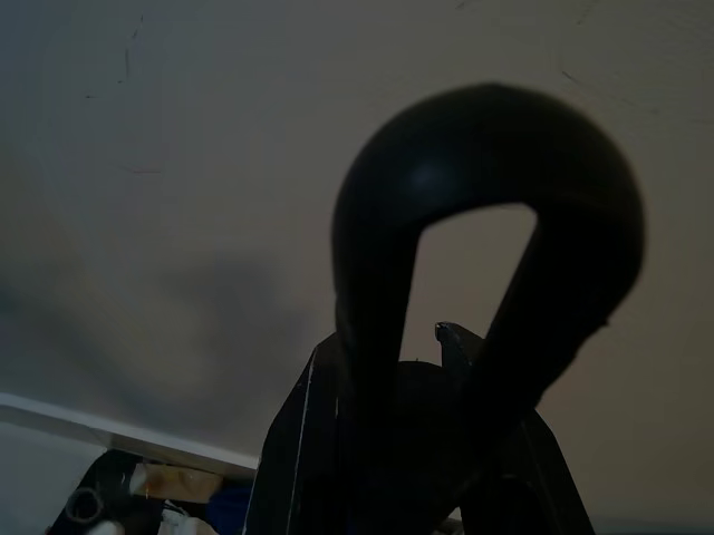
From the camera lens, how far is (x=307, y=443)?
7.0 centimetres

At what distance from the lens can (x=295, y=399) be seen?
7.9 centimetres

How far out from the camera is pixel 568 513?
0.07m

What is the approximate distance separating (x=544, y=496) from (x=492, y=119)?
53mm

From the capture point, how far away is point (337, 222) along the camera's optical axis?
2.42 inches

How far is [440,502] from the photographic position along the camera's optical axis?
6.8 cm

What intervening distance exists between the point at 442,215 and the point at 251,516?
50 mm

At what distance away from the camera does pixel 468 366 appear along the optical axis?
8.1cm

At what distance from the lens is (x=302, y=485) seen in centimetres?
6.4

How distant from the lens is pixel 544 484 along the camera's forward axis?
0.217ft

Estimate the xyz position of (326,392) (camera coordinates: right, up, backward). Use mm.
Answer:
(-5, -23, -79)

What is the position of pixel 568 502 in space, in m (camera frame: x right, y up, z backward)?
(0.032, -0.035, -0.066)

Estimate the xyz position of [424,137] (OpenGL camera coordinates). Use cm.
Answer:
(0.7, 1.3, -4.7)

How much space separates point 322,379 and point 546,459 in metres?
0.04

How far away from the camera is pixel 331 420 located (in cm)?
7.4
